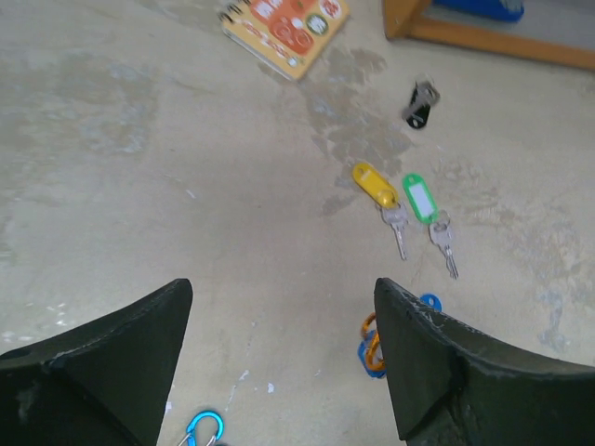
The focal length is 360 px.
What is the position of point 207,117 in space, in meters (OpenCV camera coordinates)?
(-0.077, -0.088, 0.294)

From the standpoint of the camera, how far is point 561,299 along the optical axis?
0.350m

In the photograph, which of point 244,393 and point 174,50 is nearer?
point 244,393

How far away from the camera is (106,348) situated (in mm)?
82

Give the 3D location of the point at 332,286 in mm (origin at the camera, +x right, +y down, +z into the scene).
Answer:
(24, 49, 292)

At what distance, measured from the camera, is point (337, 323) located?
28.7 cm

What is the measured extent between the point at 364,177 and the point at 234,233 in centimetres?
12.3

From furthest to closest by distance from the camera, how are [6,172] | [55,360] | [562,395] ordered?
[6,172]
[55,360]
[562,395]

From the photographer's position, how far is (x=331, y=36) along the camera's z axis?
34.0 centimetres

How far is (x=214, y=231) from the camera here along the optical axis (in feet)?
0.908

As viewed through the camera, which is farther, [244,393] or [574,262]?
[574,262]

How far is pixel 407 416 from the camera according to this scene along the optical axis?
0.340 feet

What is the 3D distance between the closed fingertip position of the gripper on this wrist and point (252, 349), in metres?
0.139

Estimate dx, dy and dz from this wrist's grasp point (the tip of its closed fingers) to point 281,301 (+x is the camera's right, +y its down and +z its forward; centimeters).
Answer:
(-0.8, 3.3, 13.1)

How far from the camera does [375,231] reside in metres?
0.312

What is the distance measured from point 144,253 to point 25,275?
0.075 m

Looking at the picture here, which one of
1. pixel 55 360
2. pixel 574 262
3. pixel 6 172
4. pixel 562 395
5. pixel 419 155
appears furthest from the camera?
pixel 574 262

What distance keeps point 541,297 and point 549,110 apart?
0.210 metres

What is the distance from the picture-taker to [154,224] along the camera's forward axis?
0.267 metres

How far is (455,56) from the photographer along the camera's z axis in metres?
0.377

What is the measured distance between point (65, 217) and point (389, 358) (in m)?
0.240

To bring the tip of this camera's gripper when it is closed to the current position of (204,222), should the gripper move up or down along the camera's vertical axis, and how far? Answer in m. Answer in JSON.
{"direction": "up", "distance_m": 0.028}

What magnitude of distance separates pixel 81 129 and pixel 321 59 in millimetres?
211

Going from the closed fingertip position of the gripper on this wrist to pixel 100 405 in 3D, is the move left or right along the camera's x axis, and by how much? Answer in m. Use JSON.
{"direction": "left", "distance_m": 0.037}

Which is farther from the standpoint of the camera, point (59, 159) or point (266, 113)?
point (266, 113)

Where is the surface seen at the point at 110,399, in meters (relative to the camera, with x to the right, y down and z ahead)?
(-0.045, 0.040, 0.084)

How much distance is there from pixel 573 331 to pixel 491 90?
0.839ft
